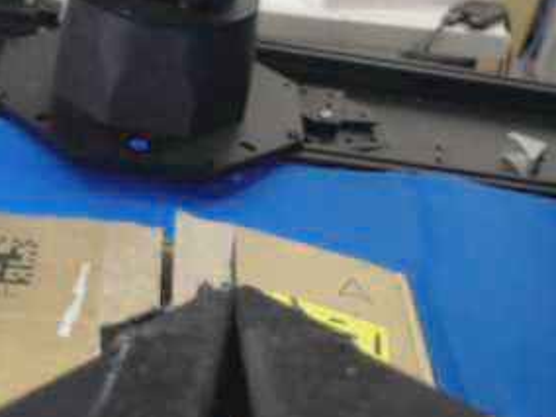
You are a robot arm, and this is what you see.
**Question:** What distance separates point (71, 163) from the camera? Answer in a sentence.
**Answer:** That's 0.774 m.

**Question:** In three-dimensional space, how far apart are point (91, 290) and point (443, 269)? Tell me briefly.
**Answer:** 0.316 m or so.

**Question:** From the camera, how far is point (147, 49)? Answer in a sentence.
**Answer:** It's 0.751 m away.

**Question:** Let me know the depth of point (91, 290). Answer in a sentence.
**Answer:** It's roughly 0.472 m from the lens.

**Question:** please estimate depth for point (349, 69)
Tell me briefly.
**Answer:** Estimated at 0.966 m.

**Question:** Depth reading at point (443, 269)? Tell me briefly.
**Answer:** Looks like 0.741 m.

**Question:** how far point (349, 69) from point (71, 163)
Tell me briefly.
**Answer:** Close to 0.274 m.

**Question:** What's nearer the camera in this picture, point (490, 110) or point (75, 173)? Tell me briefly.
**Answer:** Point (75, 173), I think.

